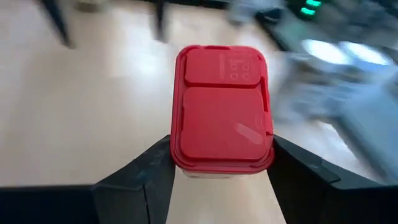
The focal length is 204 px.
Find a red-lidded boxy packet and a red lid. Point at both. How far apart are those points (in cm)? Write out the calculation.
Red-lidded boxy packet: pixel (223, 106), depth ≈ 8.9 cm
Red lid: pixel (187, 163), depth ≈ 8.4 cm
Offset across the image ≈ 2.8 cm
Depth offset = 8.9 − 8.4 = 0.5 cm
Straight-line distance = √(offset across the image² + depth offset²) = √(2.8² + 0.5²) = 2.8 cm
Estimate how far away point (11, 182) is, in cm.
17.7
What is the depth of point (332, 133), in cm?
30.3
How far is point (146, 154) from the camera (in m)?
0.081
